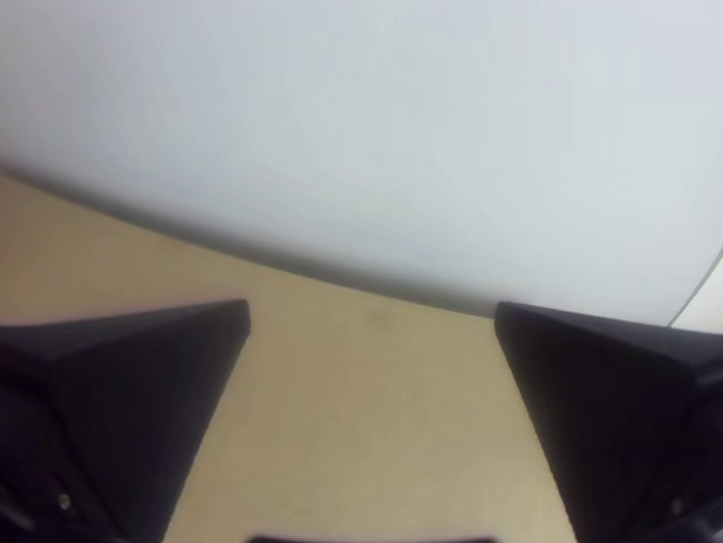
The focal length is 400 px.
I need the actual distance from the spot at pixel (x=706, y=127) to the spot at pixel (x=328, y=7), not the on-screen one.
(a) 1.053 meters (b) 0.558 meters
(b) 0.558 meters
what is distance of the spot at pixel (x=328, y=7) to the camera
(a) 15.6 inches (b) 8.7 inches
(a) 15.6 inches
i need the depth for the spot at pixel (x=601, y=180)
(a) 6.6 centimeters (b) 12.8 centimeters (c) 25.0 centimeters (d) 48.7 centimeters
(d) 48.7 centimeters
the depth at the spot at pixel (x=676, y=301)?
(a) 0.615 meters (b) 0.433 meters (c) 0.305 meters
(a) 0.615 meters
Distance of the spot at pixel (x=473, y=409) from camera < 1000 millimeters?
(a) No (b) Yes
(b) Yes
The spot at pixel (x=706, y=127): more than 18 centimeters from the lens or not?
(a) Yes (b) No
(a) Yes
